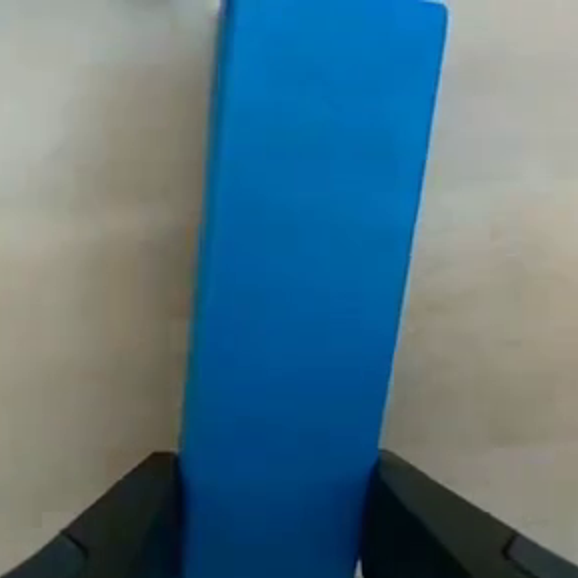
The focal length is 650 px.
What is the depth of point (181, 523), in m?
0.094
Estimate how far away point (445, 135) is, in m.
0.105
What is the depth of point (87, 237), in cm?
10.5
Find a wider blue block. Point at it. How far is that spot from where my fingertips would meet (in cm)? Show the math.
Where the fingertips would meet: pixel (269, 473), depth ≈ 10.9 cm
Wider blue block: pixel (329, 67), depth ≈ 8.2 cm
Ahead = object depth - fingertip depth = 8.2 - 10.9 = -2.7 cm
Right of the fingertips ≈ 0.5 cm
Down from the fingertips ≈ -5.6 cm
Straight-line distance = √(ahead² + right² + down²) = √((-2.7)² + 0.5² + (-5.6)²) = 6.2 cm
